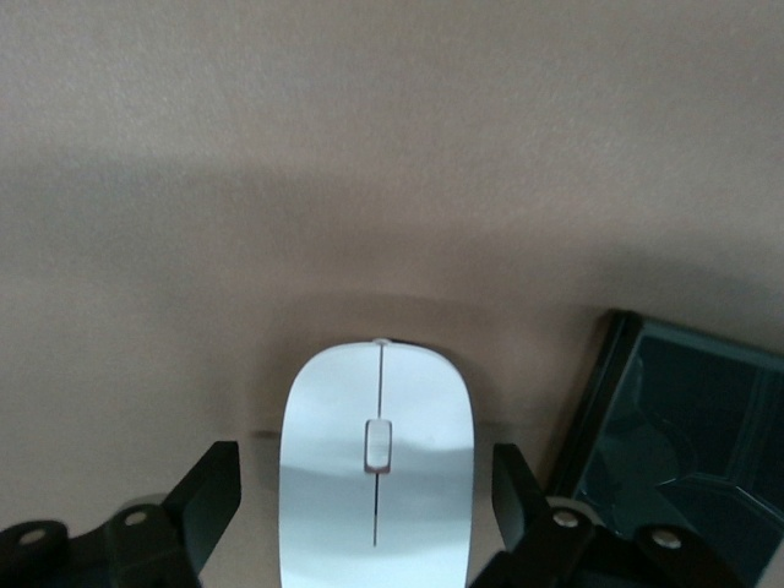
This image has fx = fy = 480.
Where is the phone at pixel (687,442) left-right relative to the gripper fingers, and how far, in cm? right by 9.8
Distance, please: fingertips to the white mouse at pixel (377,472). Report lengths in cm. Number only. 3.8
